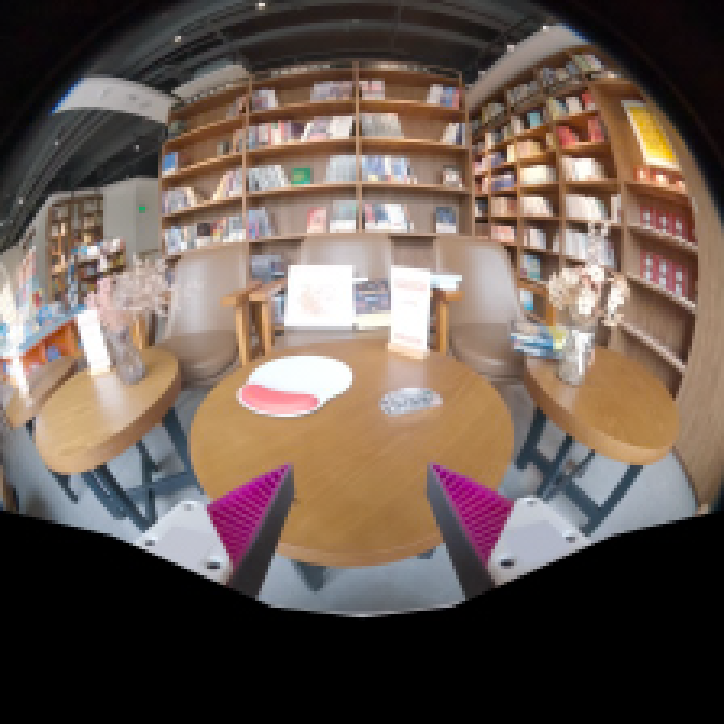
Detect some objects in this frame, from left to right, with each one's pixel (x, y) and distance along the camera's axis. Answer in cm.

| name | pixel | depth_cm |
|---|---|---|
| brown leather chair | [208, 318] | 125.7 |
| white and red mouse pad | [289, 386] | 58.2 |
| book | [302, 176] | 189.9 |
| white framed picture | [318, 295] | 122.0 |
| book | [318, 214] | 212.9 |
| round wooden side table | [360, 473] | 37.8 |
| white sign stand | [408, 286] | 66.2 |
| book | [447, 221] | 205.2 |
| brown leather chair | [479, 324] | 127.1 |
| book | [528, 334] | 73.7 |
| glass vase | [576, 357] | 53.7 |

